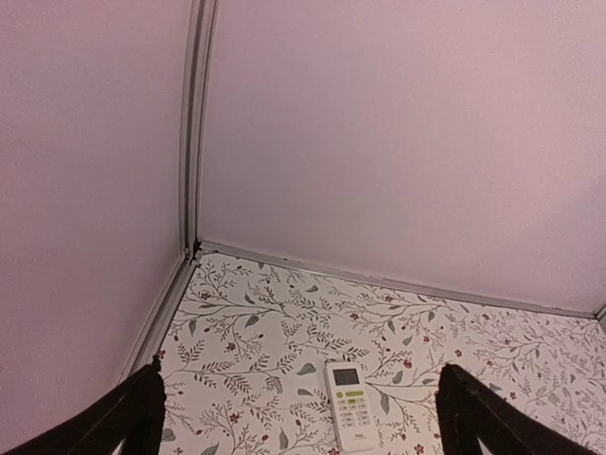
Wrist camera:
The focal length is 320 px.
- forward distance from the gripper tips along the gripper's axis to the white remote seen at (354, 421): 16 cm
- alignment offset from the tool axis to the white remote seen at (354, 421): 7 cm to the right, 32 cm down
